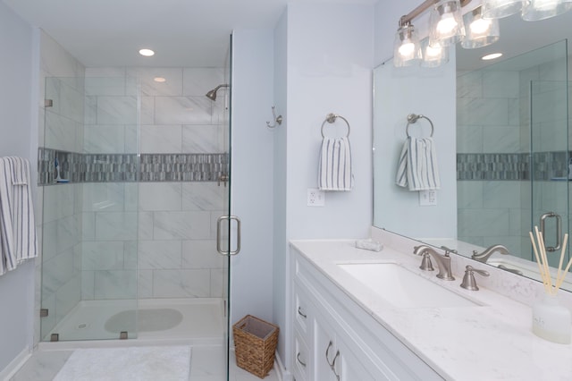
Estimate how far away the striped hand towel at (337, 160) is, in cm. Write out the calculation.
Opposite edges: (334, 137), (334, 191)
Real size ≈ 33.4 cm
Apparent size = 191 - 137 = 54 px
Focal length ≈ 330 px
Depth = focal length · real size / apparent size = 330 · 33.4 / 54 = 204.1 cm
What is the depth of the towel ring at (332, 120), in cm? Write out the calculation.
Opposite edges: (320, 127), (350, 127)
Real size ≈ 19.5 cm
Apparent size = 350 - 320 = 30 px
Depth = focal length · real size / apparent size = 330 · 19.5 / 30 = 214.5 cm
